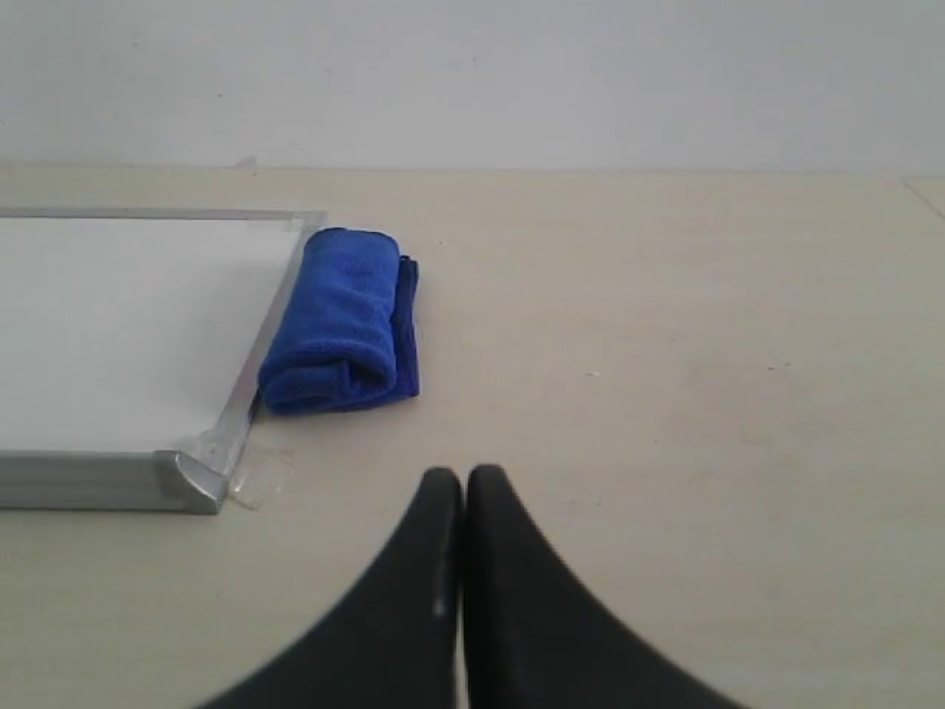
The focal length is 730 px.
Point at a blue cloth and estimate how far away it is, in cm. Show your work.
Pixel: (337, 319)
Edges: (283, 322), (414, 320)
Span in the image = √((414 − 283)² + (322 − 320)²) = 131 px
True span ≈ 8.0 cm
Distance = focal length × true span / span in the image = 730 × 8.0 / 131 = 44.6 cm
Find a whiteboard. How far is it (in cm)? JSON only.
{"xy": [126, 333], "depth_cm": 45.7}
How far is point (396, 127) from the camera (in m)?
0.640
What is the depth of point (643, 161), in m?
0.652
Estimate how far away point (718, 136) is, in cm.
63.6
